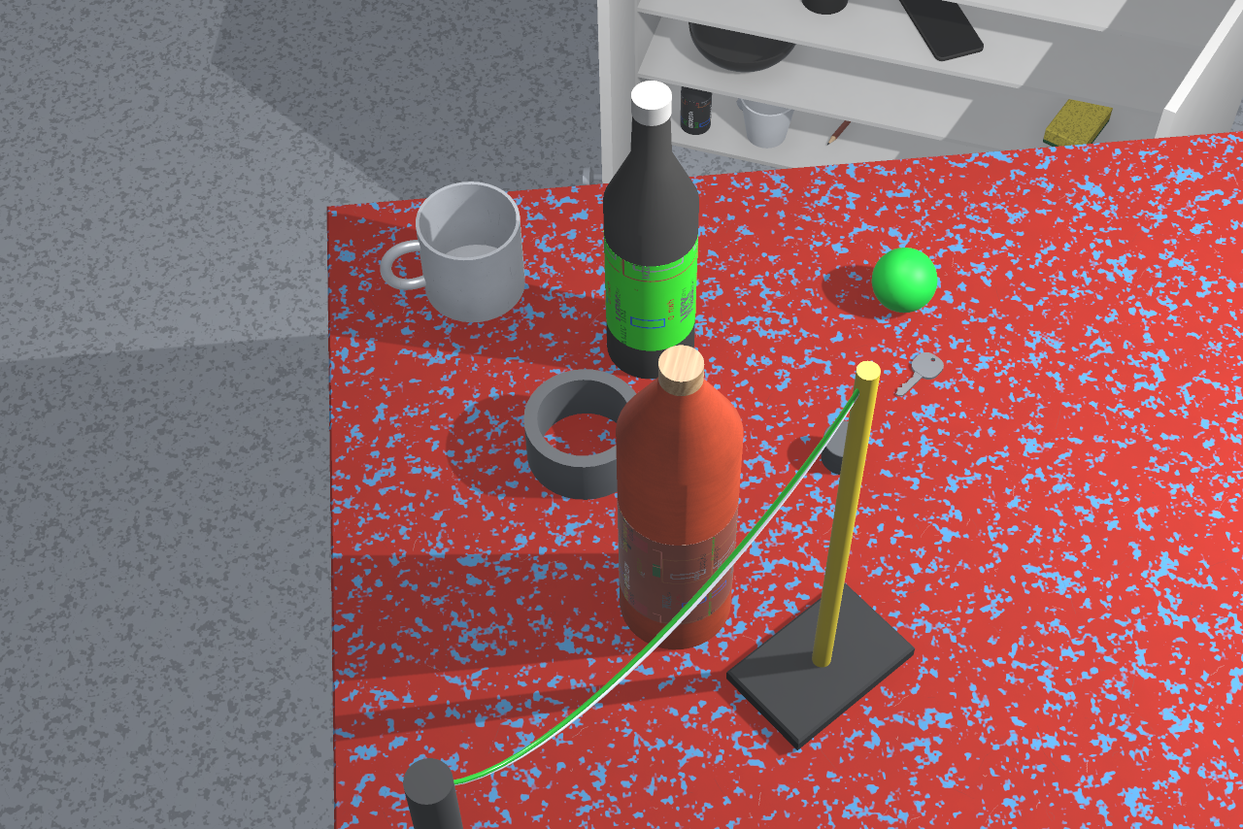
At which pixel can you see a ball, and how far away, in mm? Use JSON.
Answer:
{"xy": [904, 280], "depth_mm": 1592}

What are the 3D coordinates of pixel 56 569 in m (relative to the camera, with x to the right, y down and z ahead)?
(-0.775, 0.213, 2.557)

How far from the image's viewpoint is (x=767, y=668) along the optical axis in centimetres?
141.8

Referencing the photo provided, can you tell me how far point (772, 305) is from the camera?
1642 mm

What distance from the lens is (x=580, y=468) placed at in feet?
4.883

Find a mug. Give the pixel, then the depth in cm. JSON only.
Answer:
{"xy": [465, 234], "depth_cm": 166.8}

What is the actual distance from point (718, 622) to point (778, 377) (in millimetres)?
256

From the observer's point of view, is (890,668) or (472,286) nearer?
(890,668)

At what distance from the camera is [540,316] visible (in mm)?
1637

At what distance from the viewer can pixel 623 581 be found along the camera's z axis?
141.0 centimetres

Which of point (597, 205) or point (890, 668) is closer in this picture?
point (890, 668)

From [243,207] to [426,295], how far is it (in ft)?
4.504

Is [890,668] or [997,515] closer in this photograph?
[890,668]

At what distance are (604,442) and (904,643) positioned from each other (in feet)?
1.004

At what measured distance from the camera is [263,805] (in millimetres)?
2353

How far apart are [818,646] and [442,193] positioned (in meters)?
0.522

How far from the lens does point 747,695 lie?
1412mm

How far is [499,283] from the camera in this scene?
1.604 m

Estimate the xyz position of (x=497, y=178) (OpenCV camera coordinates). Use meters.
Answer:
(-0.197, -0.377, 2.969)
